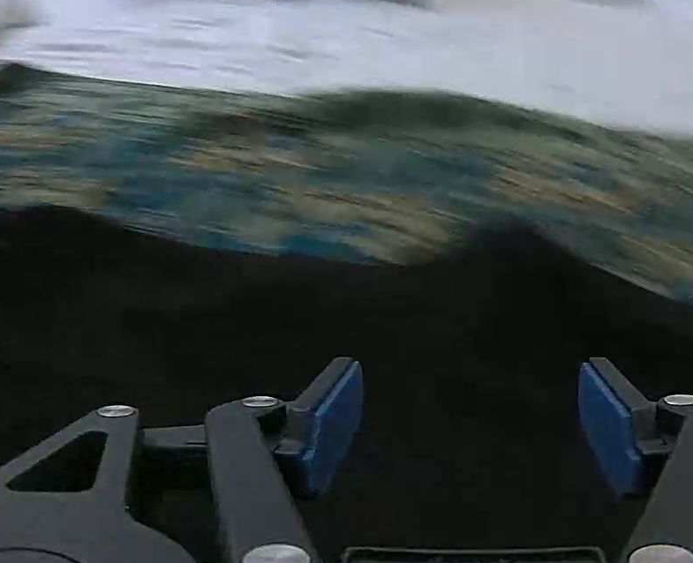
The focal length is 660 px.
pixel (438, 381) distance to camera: 27 cm.
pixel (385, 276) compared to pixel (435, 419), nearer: Pixel (435, 419).
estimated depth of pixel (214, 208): 42 cm.
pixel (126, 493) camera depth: 8 cm.
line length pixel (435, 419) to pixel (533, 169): 28 cm.
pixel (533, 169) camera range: 47 cm.
